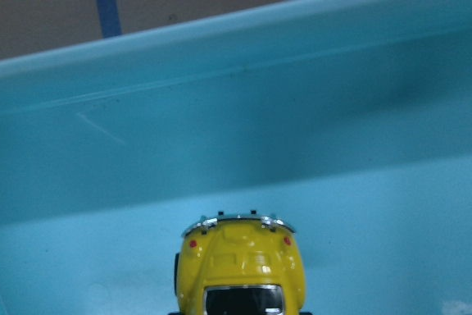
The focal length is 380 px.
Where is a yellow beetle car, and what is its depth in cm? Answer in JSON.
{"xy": [239, 274], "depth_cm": 12.5}
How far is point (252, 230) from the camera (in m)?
0.13
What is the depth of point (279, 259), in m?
0.13
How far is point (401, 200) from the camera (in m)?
0.20
